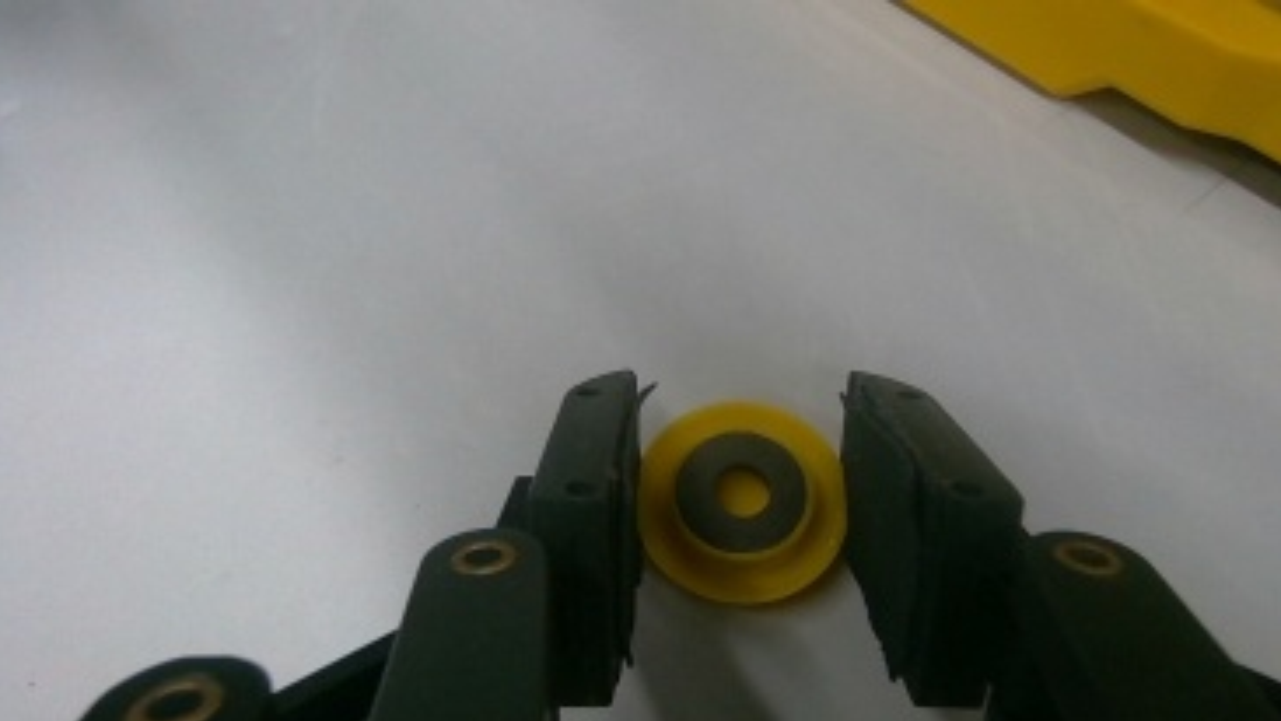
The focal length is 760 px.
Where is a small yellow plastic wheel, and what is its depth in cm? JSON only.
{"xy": [740, 505], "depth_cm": 9.3}
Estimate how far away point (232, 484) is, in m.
0.111
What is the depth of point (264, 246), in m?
0.134
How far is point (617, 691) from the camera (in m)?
0.097
